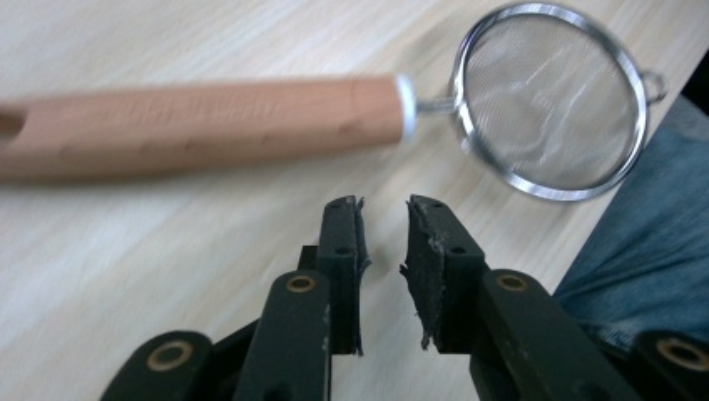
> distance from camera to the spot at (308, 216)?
Roughly 0.115 m
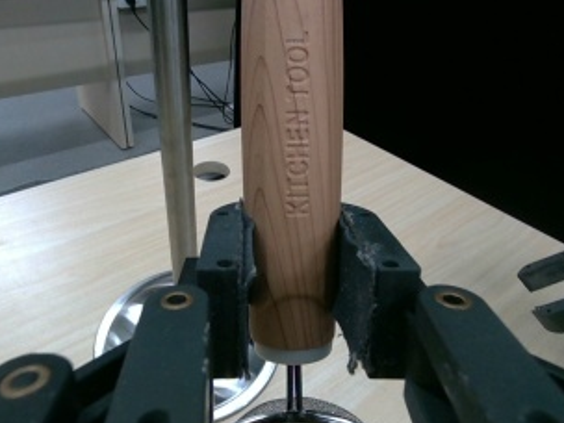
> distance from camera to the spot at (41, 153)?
Roughly 1.747 m
